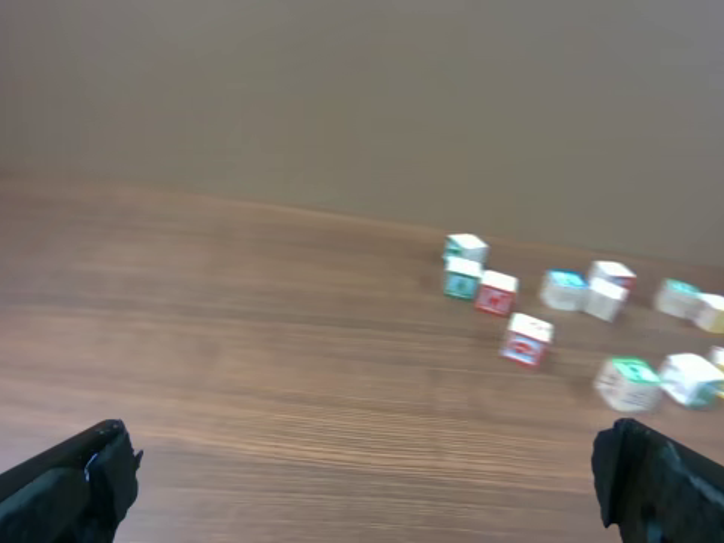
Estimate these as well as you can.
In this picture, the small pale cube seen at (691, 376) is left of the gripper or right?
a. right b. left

a

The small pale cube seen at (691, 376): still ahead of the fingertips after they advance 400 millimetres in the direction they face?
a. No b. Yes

a

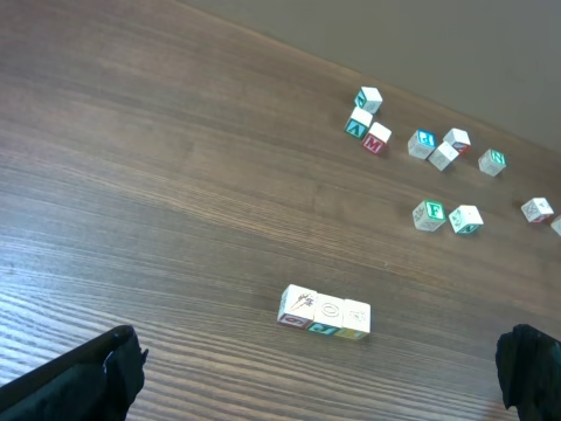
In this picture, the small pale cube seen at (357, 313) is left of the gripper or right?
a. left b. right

b

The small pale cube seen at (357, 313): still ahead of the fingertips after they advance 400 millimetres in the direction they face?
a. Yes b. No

b

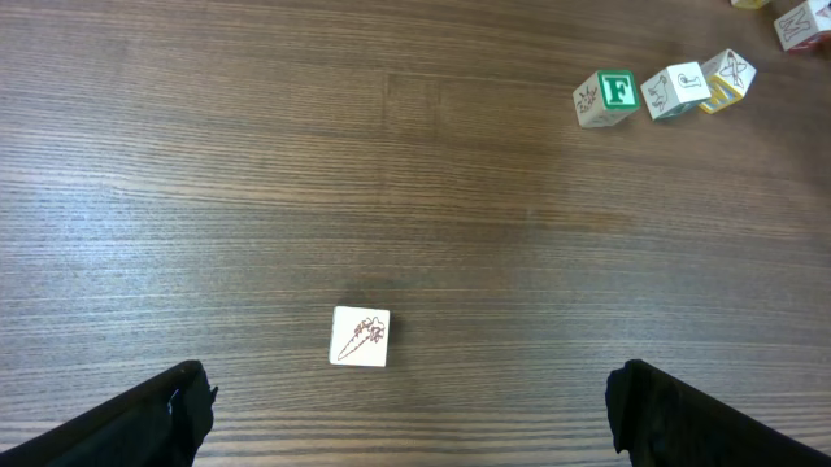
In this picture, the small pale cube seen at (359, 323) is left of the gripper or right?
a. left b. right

a

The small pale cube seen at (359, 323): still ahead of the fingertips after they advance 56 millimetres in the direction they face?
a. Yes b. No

a

